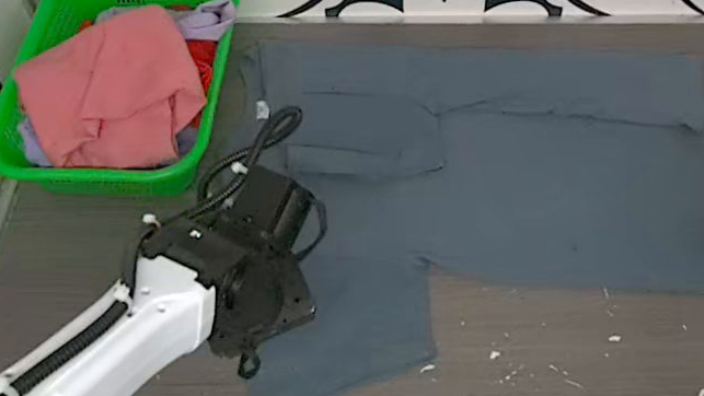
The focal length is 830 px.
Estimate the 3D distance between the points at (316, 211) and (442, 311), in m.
0.291
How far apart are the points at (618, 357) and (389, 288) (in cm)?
26.7
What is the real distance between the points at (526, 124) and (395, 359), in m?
0.359
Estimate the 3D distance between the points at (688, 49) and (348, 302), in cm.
65.2
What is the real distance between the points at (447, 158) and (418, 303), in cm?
20.3
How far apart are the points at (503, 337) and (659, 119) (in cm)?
37.7
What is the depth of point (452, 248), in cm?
98.5
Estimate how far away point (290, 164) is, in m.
1.052
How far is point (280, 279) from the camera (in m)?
0.784
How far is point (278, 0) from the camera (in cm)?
126.1
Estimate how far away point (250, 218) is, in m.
0.680
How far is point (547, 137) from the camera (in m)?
1.105
